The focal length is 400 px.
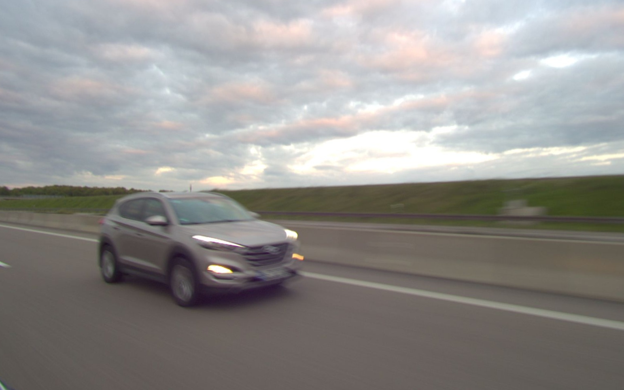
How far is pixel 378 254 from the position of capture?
833cm

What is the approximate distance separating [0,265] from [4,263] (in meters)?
0.16

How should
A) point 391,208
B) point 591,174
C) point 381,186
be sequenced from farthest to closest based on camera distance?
point 381,186, point 391,208, point 591,174

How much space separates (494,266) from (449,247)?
86cm

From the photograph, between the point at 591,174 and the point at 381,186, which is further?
the point at 381,186

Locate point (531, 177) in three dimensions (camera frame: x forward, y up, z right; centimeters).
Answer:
(2983, 130, 1662)

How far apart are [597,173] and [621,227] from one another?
581 centimetres

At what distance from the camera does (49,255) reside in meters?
11.8

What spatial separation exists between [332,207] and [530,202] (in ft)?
58.3

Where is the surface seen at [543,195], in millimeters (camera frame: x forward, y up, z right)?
(27176, -2, 15980)

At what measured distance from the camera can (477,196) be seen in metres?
30.5

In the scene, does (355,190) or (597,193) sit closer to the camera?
(597,193)

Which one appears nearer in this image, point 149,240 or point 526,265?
point 526,265

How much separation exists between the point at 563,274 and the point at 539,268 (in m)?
0.35

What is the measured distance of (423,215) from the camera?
31.7 m

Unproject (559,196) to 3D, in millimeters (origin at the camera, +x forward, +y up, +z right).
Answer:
(26479, -93, 16680)

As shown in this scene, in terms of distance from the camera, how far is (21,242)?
54.0ft

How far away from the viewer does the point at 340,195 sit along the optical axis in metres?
40.9

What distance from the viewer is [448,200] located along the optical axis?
3185 centimetres

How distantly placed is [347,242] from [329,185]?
3574 centimetres

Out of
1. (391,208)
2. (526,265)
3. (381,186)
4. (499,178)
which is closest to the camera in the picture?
(526,265)

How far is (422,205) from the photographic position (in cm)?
3283

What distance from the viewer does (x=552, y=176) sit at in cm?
2835
